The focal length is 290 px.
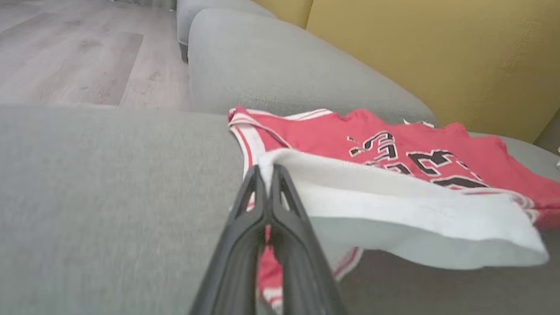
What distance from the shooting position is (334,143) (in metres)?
0.340

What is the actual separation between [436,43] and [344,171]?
0.839m

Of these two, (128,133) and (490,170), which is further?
(490,170)

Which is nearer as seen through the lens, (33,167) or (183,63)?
(33,167)

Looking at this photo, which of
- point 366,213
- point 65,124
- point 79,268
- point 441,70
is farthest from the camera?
point 441,70

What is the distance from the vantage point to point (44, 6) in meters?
2.065

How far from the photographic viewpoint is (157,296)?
146mm

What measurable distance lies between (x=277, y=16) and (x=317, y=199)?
198.7cm

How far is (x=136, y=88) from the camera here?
3.951 ft

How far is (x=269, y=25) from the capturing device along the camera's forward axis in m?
1.095

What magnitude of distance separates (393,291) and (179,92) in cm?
127.4

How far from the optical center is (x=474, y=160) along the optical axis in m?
0.381

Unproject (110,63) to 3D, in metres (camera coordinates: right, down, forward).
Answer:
(-0.857, -0.476, 1.385)

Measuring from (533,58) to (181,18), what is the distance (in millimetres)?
1595

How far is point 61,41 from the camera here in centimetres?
148.8

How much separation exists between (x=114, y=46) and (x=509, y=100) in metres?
1.850

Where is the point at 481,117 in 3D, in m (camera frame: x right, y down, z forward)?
(0.491, -0.097, 0.709)

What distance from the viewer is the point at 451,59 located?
0.747 m

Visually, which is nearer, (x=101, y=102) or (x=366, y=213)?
(x=366, y=213)

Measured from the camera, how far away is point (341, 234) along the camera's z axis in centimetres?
12.2

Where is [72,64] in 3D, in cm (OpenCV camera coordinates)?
(-96.9, -43.4, 126.4)

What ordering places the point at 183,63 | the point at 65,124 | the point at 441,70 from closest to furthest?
the point at 65,124 → the point at 441,70 → the point at 183,63

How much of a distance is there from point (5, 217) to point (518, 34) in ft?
2.897
